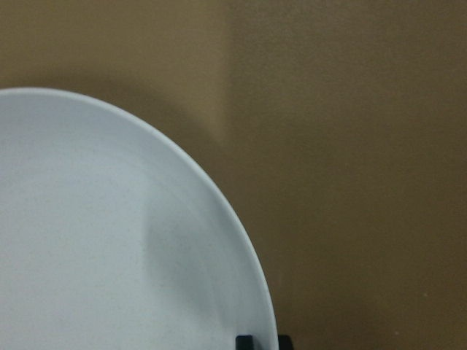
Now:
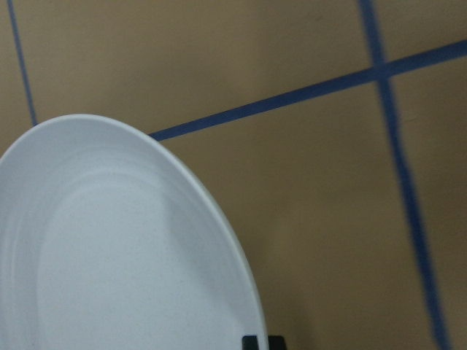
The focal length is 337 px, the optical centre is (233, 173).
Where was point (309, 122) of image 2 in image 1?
out of view
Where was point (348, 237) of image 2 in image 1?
out of view
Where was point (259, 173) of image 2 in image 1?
out of view
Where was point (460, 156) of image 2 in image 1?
out of view
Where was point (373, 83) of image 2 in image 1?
out of view
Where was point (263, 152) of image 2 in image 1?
out of view
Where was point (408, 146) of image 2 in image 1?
out of view
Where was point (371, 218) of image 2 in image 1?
out of view
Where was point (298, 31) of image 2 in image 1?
out of view
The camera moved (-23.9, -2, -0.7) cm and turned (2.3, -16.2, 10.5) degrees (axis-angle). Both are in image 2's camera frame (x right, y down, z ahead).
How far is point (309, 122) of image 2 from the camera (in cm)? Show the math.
In image 1: out of view, so can't triangulate
Depth by eye ≈ 26.4 cm
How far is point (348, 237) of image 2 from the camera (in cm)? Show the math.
In image 1: out of view, so can't triangulate
Depth by eye ≈ 25.7 cm
